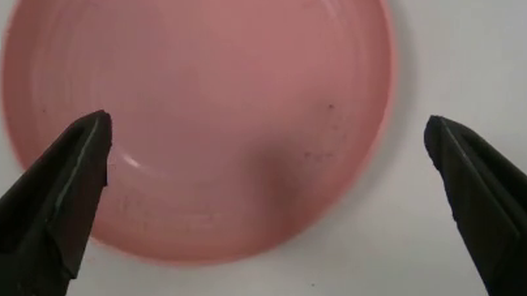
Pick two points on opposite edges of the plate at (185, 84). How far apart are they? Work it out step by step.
True size ≈ 19.3 cm
Endpoints: (1, 84), (391, 84)
Apparent size = 391 - 1 = 390 px
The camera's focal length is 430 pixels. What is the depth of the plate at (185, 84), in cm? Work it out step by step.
Distance = focal length * true size / apparent size = 430 * 19.3 / 390 = 21.3 cm
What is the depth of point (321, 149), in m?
0.21
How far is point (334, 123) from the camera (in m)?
0.21
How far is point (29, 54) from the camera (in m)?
0.22
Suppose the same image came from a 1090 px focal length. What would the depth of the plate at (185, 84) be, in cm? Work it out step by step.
Distance = focal length * true size / apparent size = 1090 * 19.3 / 390 = 53.9 cm
